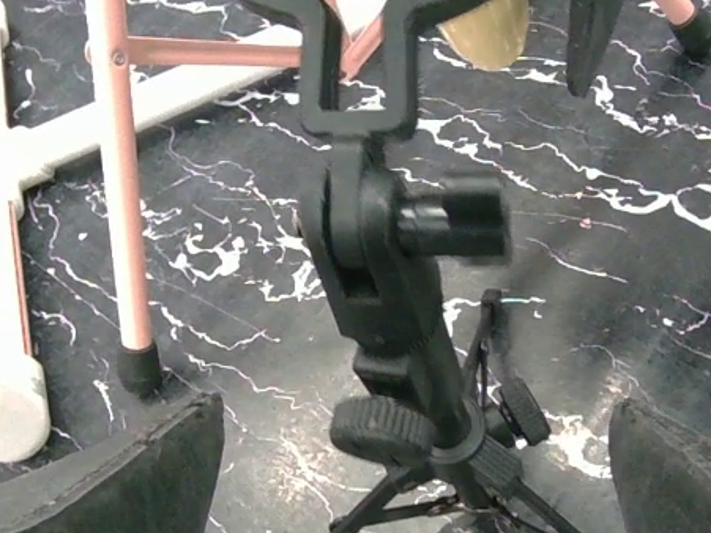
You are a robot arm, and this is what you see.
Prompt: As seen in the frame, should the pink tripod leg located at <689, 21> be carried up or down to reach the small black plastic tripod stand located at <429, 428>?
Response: down

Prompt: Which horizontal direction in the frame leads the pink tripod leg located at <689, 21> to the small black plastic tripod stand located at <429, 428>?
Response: left

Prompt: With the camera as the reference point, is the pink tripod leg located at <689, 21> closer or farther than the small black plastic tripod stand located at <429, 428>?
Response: farther

